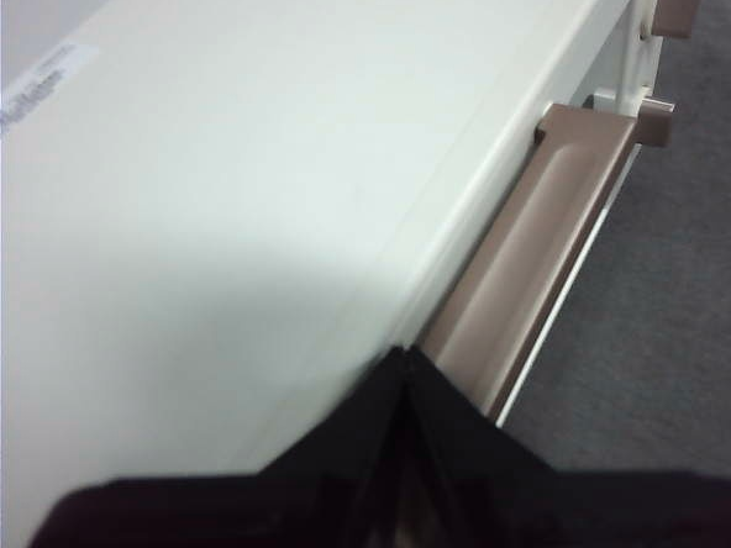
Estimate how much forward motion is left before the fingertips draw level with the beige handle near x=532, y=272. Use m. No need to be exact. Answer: About 0.03 m.
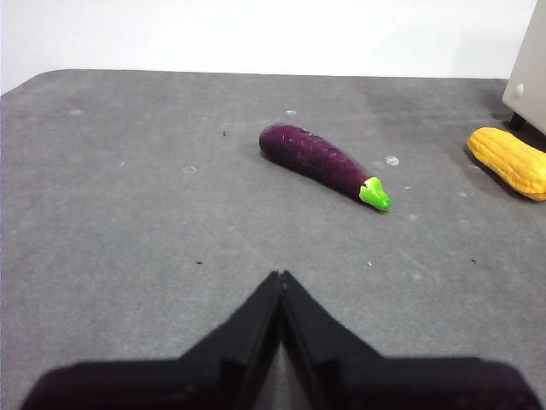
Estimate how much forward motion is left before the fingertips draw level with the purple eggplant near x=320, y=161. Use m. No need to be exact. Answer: About 0.28 m.
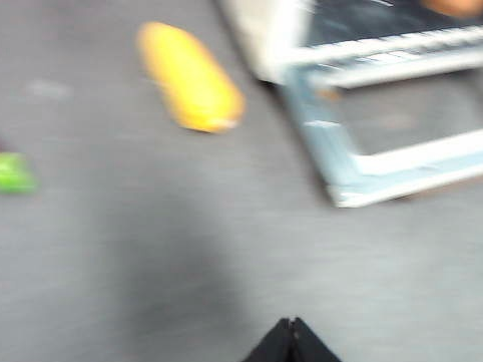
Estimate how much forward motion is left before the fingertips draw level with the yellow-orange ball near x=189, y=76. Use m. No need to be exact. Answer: About 0.33 m.
